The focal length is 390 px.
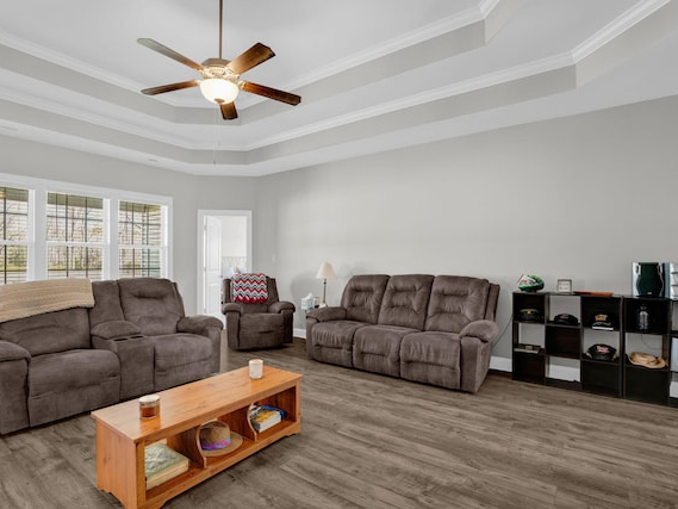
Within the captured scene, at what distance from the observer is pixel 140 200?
5.83 metres

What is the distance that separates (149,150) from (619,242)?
5.74m

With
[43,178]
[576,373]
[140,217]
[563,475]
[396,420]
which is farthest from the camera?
[140,217]

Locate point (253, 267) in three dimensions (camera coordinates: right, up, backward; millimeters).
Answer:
(-1499, -230, -6770)

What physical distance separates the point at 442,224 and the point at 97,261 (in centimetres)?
479

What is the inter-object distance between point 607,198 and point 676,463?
2419 mm

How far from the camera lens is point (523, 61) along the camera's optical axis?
3.48 metres

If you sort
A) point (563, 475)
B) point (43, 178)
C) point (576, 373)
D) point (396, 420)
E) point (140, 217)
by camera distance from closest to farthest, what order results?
point (563, 475)
point (396, 420)
point (576, 373)
point (43, 178)
point (140, 217)

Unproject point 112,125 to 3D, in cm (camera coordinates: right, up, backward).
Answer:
(-287, 163, -490)

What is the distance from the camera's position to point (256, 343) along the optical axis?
521 centimetres

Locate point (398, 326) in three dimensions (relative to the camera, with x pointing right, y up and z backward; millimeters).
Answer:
(704, -847, -4597)

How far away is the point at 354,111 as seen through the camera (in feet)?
15.2

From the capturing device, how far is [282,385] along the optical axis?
267 centimetres

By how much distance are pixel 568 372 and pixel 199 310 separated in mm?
5282

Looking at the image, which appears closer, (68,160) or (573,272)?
(573,272)

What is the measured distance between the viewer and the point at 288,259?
6.45 m

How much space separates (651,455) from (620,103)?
3080 mm

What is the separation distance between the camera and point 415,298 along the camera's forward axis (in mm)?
4641

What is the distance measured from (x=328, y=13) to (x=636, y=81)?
8.58 feet

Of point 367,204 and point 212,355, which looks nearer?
point 212,355

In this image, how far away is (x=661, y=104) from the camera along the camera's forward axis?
11.9 feet

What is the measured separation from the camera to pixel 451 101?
4.06 meters

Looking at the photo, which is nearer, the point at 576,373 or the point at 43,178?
the point at 576,373
